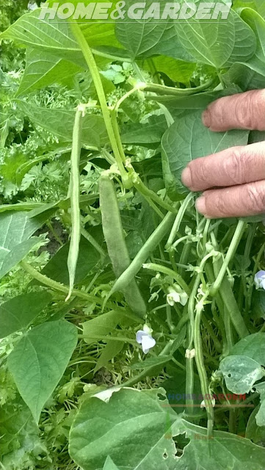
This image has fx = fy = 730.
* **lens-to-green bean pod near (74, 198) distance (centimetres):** 46.2
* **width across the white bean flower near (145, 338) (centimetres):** 1.2
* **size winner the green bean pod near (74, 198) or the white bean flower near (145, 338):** green bean pod
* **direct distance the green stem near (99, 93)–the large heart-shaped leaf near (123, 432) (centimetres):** 22.4
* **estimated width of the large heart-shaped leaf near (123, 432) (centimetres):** 6.7
